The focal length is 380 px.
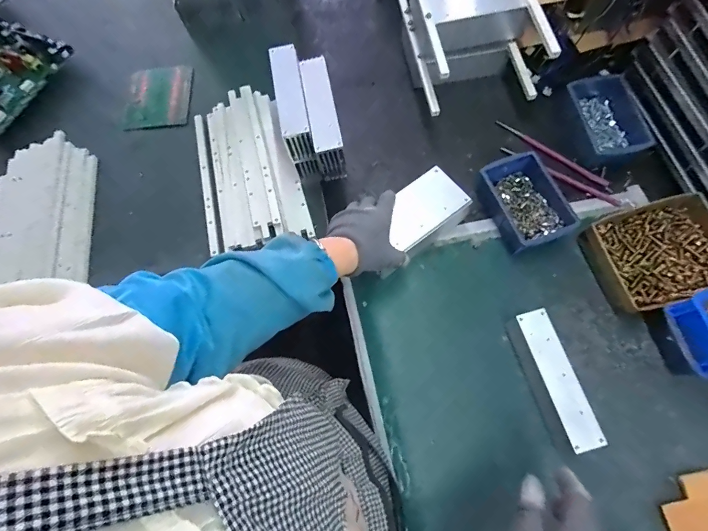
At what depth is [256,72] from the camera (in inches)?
37.57

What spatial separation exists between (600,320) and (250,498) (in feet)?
1.767

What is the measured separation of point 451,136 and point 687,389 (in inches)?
21.89

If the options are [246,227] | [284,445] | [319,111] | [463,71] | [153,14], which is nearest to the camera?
[284,445]

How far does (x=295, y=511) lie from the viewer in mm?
219

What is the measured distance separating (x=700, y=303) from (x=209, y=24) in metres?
1.021

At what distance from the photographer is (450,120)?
2.470 feet

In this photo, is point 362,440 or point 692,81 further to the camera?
point 692,81

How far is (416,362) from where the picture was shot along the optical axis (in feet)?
1.974

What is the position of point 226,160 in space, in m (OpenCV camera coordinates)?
(-0.224, -0.185, 0.670)

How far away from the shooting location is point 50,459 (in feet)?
0.494

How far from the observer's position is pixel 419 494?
0.538 metres

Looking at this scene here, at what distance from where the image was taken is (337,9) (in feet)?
2.708

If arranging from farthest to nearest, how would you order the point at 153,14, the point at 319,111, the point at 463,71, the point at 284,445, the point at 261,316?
1. the point at 153,14
2. the point at 463,71
3. the point at 319,111
4. the point at 261,316
5. the point at 284,445

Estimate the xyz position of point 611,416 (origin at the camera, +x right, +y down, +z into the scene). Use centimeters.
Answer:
(34.2, 20.1, 50.6)

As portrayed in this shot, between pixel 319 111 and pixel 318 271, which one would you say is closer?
pixel 318 271

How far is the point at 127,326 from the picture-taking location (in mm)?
235

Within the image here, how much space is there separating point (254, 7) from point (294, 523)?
95.2 cm

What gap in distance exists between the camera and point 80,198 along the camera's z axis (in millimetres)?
661

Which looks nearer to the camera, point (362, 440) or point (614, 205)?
point (362, 440)

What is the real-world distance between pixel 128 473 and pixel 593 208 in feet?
2.249

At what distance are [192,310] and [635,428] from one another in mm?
566

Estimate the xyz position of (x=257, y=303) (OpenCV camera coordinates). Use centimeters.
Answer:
(-10.0, 3.9, 39.3)
